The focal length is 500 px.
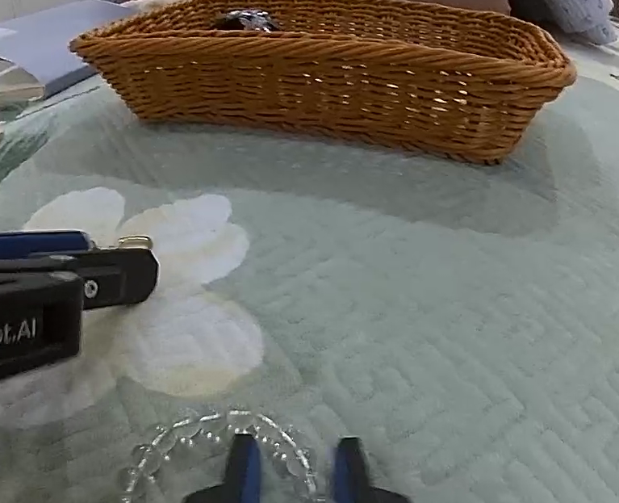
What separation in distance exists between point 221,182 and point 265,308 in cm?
9.3

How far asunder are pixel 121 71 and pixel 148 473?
242mm

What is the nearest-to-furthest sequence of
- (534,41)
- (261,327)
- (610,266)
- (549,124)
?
1. (261,327)
2. (610,266)
3. (534,41)
4. (549,124)

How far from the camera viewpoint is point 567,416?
12.5 cm

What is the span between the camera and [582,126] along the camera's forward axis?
0.328m

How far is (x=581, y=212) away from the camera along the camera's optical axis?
220mm

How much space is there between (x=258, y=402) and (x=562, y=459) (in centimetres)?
8.7

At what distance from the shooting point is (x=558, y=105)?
366 millimetres

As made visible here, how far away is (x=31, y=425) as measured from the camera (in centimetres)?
12.3

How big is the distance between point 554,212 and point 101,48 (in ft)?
0.831

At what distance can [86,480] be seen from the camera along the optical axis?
0.361 ft

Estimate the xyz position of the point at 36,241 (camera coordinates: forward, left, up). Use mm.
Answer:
(163, 100, 6)

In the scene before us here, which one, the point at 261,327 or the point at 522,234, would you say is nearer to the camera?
the point at 261,327

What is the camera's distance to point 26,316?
0.281 feet

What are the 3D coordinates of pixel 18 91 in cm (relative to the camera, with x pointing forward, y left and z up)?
(39.6, 27.1, 16.2)

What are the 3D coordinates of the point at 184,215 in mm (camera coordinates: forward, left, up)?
(213, 54, 17)

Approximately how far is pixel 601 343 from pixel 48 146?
1.063 feet

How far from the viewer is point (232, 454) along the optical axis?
0.339 ft

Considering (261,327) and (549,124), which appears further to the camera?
(549,124)

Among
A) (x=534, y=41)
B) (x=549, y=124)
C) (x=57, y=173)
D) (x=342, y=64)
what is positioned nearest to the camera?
(x=342, y=64)

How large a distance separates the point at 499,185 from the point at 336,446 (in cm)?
16.9

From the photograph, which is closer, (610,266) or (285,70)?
(610,266)

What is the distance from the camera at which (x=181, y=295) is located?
17.0 centimetres
